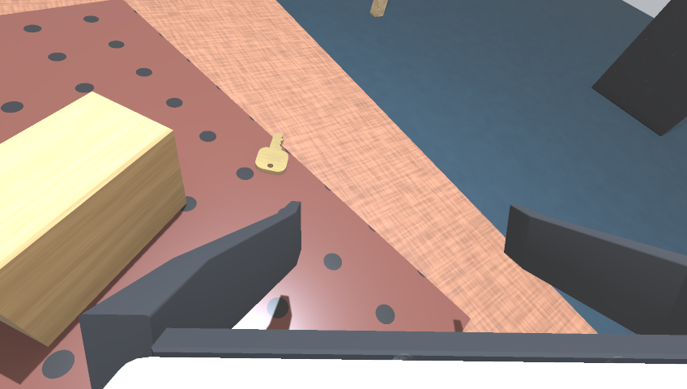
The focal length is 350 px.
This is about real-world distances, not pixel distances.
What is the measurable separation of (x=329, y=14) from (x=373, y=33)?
247 millimetres

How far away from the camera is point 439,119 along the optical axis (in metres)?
1.42

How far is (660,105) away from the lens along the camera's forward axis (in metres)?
1.74

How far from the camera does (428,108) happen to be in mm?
1448

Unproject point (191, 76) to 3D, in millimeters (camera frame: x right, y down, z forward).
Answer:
(-125, -97, 288)

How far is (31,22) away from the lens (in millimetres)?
284

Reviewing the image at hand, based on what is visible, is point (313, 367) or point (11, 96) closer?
point (313, 367)

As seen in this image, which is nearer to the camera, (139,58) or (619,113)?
(139,58)

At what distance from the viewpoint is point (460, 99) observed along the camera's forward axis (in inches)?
61.07

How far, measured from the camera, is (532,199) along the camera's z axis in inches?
48.94

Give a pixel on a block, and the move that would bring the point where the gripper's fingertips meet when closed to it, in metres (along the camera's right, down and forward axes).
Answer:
(79, 208), offset (-0.128, -0.009, -0.016)

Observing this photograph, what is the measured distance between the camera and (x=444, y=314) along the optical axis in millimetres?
209

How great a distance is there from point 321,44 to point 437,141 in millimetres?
691

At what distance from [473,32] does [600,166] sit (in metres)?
1.06

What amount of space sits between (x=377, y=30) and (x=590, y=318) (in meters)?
1.51

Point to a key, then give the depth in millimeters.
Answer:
(272, 156), 251 millimeters

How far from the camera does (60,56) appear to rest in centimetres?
26.7

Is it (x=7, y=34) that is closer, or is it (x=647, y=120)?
(x=7, y=34)

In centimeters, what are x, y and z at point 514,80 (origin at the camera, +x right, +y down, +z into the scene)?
(87.0, -58.0, 178.6)
